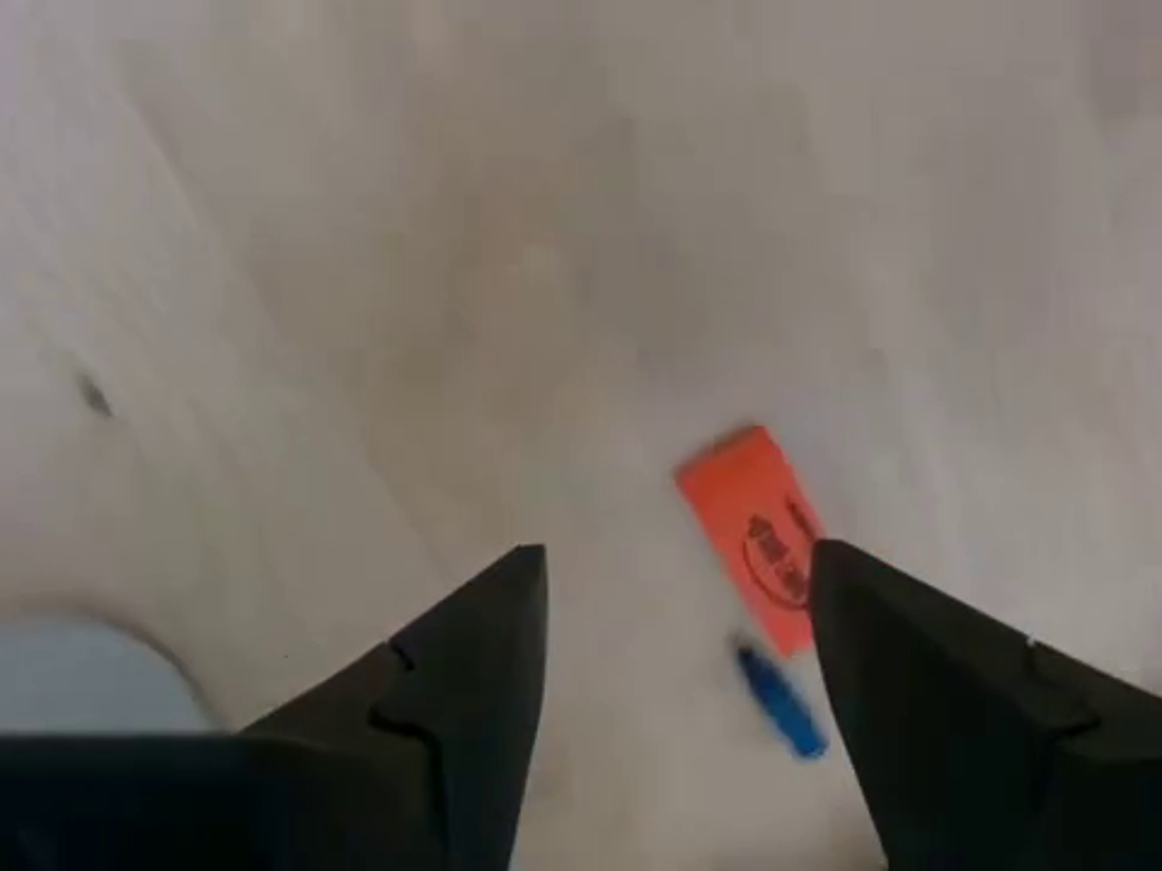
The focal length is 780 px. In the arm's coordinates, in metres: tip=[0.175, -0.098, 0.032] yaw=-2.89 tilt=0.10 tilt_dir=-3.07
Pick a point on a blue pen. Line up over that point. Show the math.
Blue pen: pixel (783, 705)
Spot straight below the gripper: (633, 448)
Offset right in the image ≈ 0.036 m
Offset up in the image ≈ -0.065 m
Image right, in the arm's axes = (cos(yaw), sin(yaw)) = (cos(-2.89), sin(-2.89)) = (-0.969, -0.249)
Image up, in the arm's axes = (-sin(yaw), cos(yaw)) = (0.249, -0.969)
Move = offset right · image right + offset up · image up = 0.036 · (-0.969, -0.249) + (-0.065) · (0.249, -0.969) = (-0.051, 0.054) m
New position = tip + move = (0.175, -0.098) + (-0.051, 0.054) = (0.124, -0.044) m
Length of the move = √((-0.051)² + 0.054²) = 0.074 m
Lined up before the move (within 0.02 m)? 0.074 ≥ 0.02, so no
